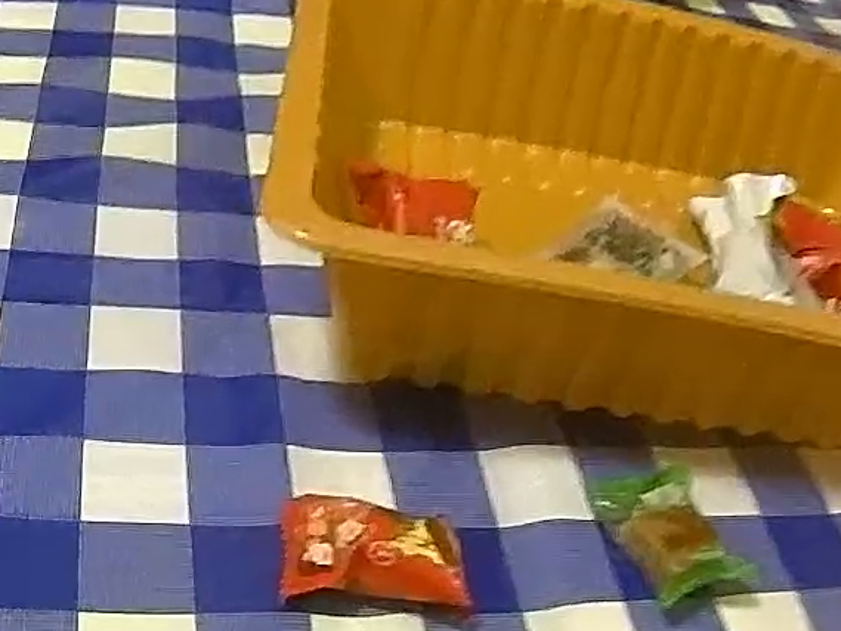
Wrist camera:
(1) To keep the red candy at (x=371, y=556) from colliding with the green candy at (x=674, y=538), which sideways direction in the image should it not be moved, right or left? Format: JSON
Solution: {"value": "right"}
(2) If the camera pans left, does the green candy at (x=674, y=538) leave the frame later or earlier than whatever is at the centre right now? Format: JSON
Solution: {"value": "earlier"}
